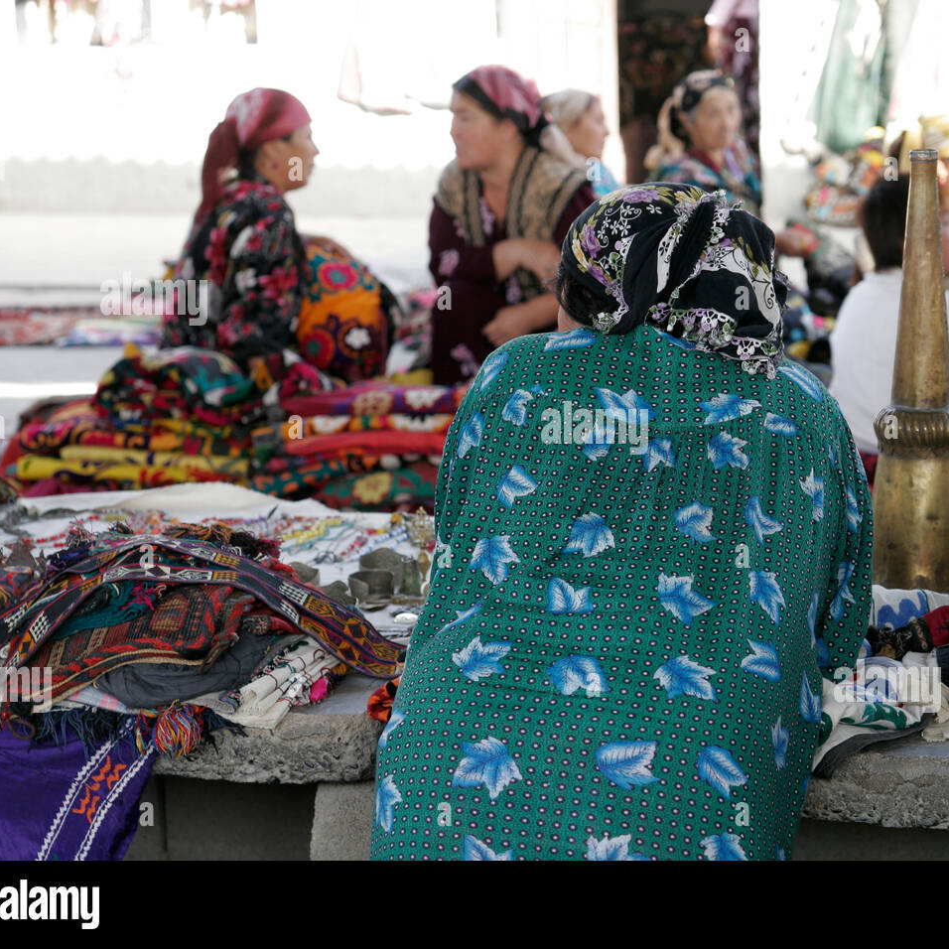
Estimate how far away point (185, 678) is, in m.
2.143
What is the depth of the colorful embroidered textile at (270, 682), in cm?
218.2
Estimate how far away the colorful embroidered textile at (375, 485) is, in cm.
415.6
